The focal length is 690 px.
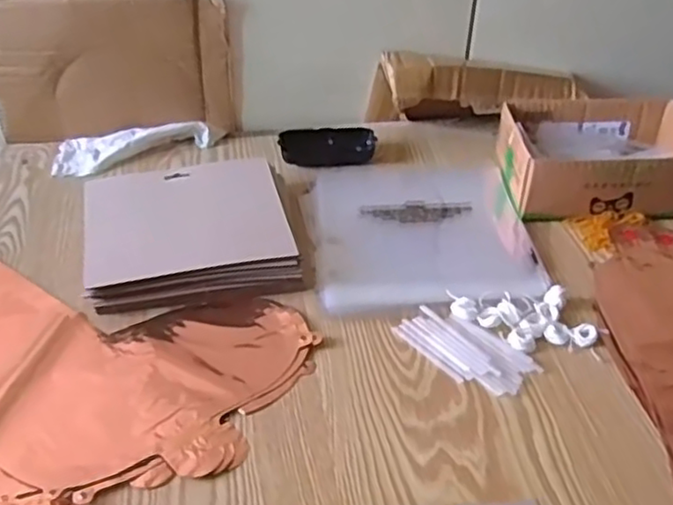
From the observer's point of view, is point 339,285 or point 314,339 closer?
point 314,339

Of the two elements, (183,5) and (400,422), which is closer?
(400,422)

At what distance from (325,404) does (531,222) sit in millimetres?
318

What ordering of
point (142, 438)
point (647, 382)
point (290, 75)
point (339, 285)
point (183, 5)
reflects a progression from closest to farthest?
1. point (142, 438)
2. point (647, 382)
3. point (339, 285)
4. point (183, 5)
5. point (290, 75)

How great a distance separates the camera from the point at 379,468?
496mm

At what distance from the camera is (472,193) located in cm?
79.6

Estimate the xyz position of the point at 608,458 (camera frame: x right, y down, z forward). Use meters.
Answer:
(0.198, 0.152, 0.510)

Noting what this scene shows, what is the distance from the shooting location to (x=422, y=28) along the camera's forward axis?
103.7 cm

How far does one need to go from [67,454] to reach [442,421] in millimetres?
288

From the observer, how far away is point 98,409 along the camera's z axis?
53.2 centimetres

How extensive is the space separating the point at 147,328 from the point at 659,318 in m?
0.45

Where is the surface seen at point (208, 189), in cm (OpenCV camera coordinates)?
(-13.8, -6.5, 72.7)

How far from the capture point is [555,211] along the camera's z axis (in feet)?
2.36

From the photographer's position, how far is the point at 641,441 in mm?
519

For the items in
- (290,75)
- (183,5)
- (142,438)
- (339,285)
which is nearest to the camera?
(142,438)

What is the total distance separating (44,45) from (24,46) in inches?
0.88

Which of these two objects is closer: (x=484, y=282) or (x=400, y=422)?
(x=400, y=422)

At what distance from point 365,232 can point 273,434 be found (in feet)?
0.86

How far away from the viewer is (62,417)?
0.52 meters

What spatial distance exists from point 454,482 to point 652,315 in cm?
25.3

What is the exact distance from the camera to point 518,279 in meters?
0.65

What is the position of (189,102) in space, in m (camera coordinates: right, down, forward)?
(-0.184, -0.184, 0.854)

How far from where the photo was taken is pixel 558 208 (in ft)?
2.35
